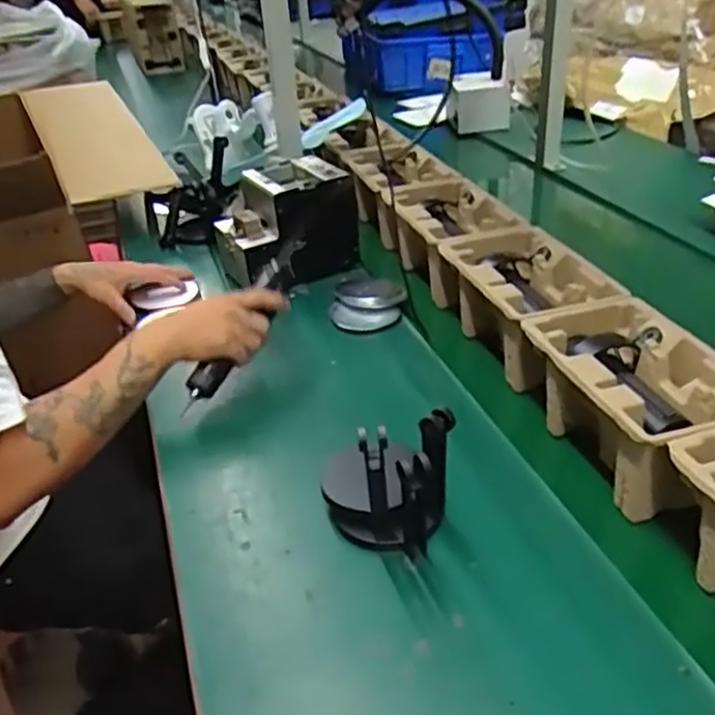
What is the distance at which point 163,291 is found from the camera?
1.087 meters

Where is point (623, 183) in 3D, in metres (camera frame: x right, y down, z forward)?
(0.520, -0.338, 1.404)

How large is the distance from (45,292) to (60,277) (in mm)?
31

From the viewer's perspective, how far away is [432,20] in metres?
1.982

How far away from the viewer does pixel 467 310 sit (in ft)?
3.019

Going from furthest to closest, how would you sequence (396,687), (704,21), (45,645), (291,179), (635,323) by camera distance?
(704,21) → (45,645) → (291,179) → (635,323) → (396,687)

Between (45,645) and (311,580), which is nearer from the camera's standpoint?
(311,580)

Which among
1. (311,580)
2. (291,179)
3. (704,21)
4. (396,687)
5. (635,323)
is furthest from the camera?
(704,21)

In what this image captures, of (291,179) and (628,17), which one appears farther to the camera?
(628,17)

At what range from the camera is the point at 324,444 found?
29.36 inches

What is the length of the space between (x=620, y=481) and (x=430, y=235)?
1.442 feet

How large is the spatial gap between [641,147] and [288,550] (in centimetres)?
126.9

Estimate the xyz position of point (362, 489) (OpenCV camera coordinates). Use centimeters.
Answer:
(0.5, 12.3, 66.6)

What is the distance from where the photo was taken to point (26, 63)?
2020 mm

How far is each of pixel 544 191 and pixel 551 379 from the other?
879 millimetres

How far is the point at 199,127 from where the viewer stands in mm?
1602

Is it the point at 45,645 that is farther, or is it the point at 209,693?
the point at 45,645

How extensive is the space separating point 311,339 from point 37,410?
1.188 ft

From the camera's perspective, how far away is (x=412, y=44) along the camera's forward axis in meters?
2.059

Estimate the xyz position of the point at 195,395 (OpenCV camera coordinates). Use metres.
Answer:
(-0.180, 0.043, 0.810)

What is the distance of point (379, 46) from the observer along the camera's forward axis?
2125 millimetres

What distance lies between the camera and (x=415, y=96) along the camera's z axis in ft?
6.560

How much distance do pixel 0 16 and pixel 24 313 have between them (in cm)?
156.8
